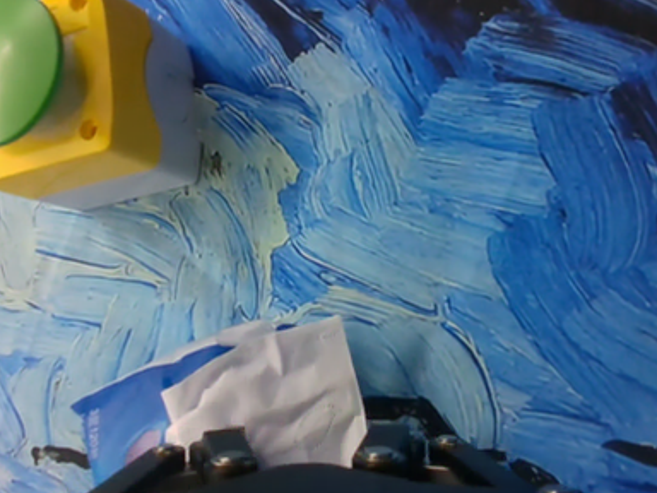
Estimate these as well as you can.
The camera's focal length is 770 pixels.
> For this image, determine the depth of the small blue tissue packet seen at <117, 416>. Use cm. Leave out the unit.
27.8
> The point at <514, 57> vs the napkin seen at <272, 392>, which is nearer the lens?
napkin seen at <272, 392>
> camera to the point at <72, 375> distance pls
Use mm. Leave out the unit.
347
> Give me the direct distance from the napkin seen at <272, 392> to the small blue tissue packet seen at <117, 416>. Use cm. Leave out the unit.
6.8
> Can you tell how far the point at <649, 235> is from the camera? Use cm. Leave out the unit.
26.6
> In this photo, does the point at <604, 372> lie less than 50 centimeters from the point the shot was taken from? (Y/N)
Y
